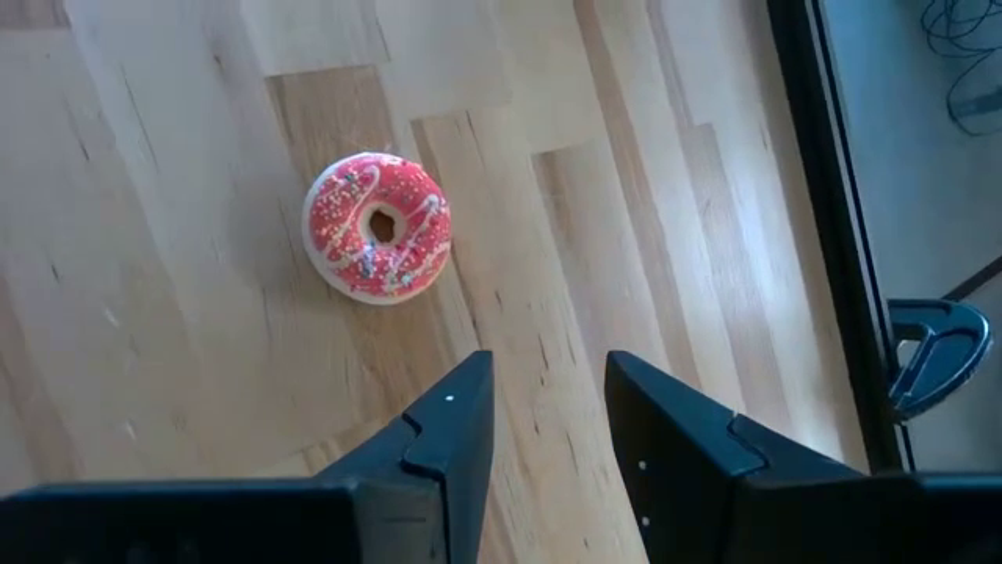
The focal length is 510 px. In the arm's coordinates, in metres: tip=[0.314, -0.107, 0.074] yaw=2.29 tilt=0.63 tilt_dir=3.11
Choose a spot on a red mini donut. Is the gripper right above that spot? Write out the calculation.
Red mini donut: pixel (378, 227)
Spot straight below the gripper: (427, 353)
Offset right in the image ~ -0.023 m
Offset up in the image ~ 0.042 m
Image right, in the arm's axes = (cos(yaw), sin(yaw)) = (cos(2.29), sin(2.29)) = (-0.659, 0.752)
Image up, in the arm's axes = (-sin(yaw), cos(yaw)) = (-0.752, -0.659)
Move = offset right * image right + offset up * image up = -0.023 * (-0.659, 0.752) + 0.042 * (-0.752, -0.659) = (-0.016, -0.045) m
Goal = tip + move = (0.314, -0.107) + (-0.016, -0.045) = (0.298, -0.152) m
Distance to move = sqrt((-0.016)**2 + (-0.045)**2) = 0.048 m
Lined up (within 0.02 m)? 0.048 >= 0.02, so no
